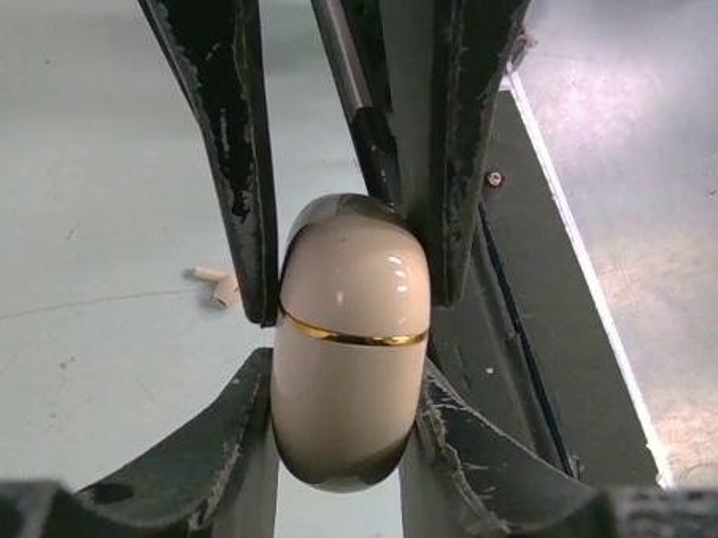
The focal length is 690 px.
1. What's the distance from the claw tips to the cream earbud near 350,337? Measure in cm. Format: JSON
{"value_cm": 5.7}
